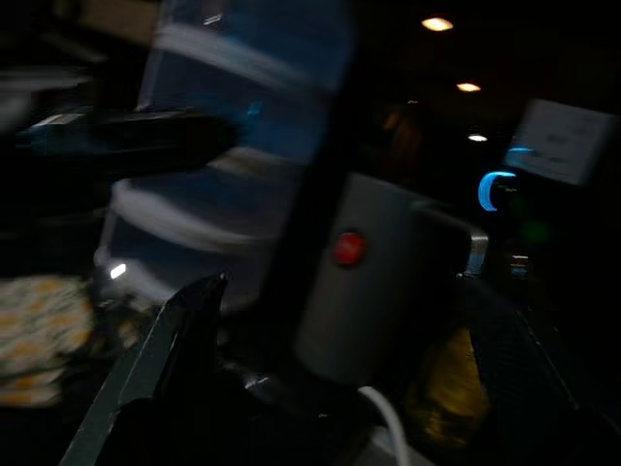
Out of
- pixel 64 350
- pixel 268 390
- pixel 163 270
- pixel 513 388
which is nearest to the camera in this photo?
pixel 513 388

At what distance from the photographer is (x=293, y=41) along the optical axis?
0.438 m

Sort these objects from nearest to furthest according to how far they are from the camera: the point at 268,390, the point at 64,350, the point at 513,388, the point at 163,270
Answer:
the point at 513,388
the point at 64,350
the point at 268,390
the point at 163,270

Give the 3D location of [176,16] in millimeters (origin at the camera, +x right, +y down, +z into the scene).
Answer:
(-151, -224, 419)

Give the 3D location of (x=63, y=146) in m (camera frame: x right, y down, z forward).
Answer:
(-0.097, -0.030, 0.148)

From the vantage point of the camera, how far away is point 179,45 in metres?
0.414

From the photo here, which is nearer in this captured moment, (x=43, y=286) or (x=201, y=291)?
(x=201, y=291)

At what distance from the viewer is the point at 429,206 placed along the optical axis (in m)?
0.392

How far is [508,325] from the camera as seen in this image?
8.3cm

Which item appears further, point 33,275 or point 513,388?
point 33,275

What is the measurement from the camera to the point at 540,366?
72 mm

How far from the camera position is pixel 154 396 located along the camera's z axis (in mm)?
64

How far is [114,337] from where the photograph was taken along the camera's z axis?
376 mm

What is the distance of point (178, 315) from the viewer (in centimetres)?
8.1

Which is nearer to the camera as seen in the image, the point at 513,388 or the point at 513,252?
the point at 513,388

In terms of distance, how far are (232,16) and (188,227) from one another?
0.234 meters

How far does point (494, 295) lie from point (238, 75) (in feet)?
1.302

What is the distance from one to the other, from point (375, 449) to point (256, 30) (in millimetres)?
475

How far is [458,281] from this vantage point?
107mm

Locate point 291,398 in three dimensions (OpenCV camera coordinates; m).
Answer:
(-0.024, 0.184, 0.404)

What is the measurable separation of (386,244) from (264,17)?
27.7cm

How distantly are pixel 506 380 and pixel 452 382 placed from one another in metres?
0.415

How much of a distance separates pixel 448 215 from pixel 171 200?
32.1 cm
